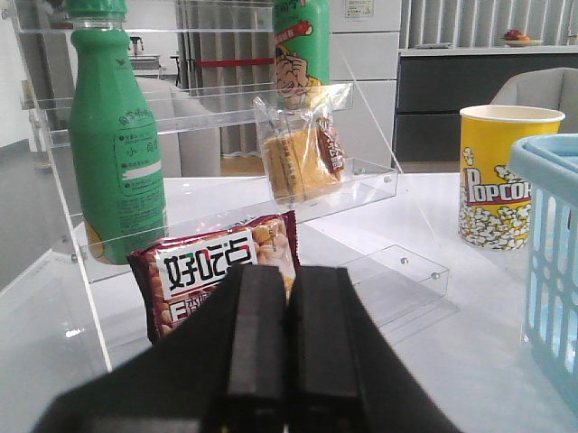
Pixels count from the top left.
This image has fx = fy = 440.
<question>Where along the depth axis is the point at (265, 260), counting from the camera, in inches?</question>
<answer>The depth of the point at (265, 260) is 14.5 in.</answer>
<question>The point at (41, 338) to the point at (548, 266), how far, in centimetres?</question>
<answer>Taking depth into account, the point at (41, 338) and the point at (548, 266) are 46.0 cm apart.</answer>
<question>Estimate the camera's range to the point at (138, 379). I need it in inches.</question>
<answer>The point at (138, 379) lies at roughly 2.6 in from the camera.</answer>
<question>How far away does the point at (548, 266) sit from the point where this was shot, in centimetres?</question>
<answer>The distance from the camera to the point at (548, 266) is 34.8 cm.</answer>
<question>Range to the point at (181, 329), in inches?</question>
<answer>The point at (181, 329) is at a depth of 3.2 in.</answer>
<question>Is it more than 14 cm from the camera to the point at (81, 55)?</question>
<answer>Yes</answer>
